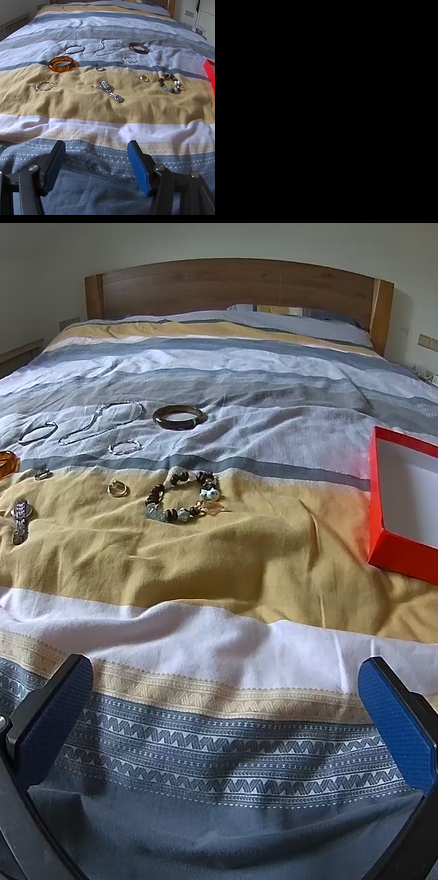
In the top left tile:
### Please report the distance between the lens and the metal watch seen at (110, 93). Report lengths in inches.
About 10.2in.

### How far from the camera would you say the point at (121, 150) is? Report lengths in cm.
About 17.1cm.

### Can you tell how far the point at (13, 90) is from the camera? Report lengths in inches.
About 9.8in.

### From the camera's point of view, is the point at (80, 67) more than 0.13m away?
Yes.

